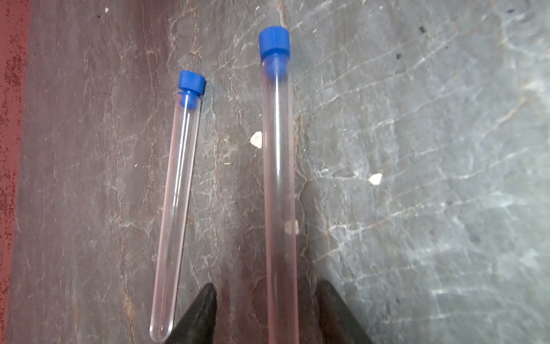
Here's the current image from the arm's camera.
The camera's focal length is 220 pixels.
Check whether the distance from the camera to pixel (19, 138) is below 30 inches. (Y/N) Y
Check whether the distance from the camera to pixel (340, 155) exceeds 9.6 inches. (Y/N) N
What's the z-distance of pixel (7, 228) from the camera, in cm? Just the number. 36
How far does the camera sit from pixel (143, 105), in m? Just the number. 0.18
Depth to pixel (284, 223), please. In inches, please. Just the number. 4
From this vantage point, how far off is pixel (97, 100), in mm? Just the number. 225
